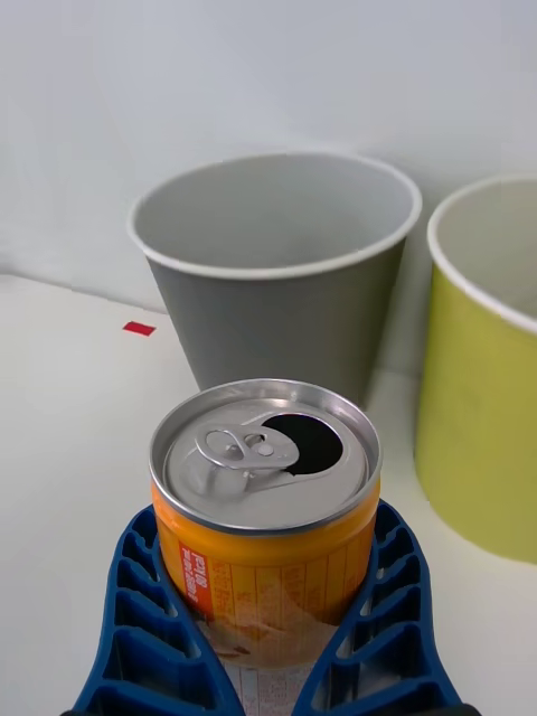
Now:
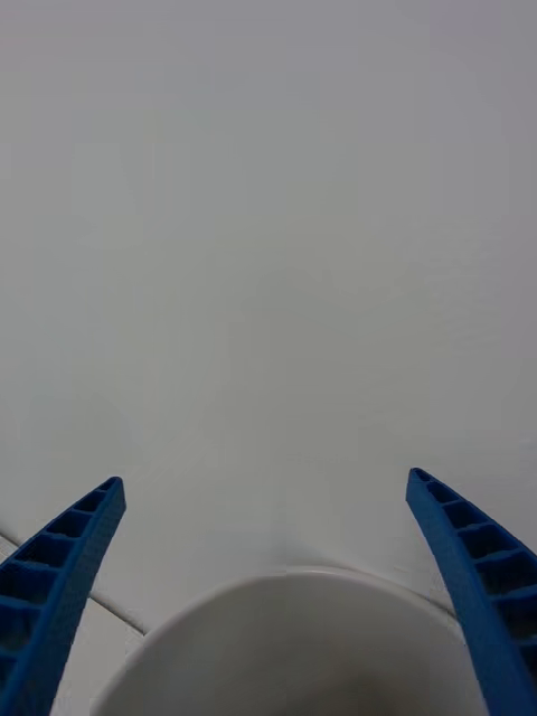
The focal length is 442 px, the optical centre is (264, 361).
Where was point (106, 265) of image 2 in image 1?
out of view
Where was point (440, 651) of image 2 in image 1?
[353, 179]
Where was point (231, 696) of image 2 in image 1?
[222, 251]
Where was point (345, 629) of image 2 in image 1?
[296, 197]
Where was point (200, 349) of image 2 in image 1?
out of view
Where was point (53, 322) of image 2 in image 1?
out of view
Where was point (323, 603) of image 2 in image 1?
[282, 176]
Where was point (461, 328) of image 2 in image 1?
out of view
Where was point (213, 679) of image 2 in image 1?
[211, 232]
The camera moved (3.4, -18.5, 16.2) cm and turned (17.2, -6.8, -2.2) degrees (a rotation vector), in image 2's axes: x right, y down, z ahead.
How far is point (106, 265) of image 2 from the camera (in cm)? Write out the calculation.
Same point in image 1: out of view, so can't triangulate
Depth: about 26.7 cm
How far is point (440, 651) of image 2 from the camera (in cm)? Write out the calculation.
Same point in image 1: (353, 179)
Lens distortion: too large to triangulate
Depth: about 22.3 cm
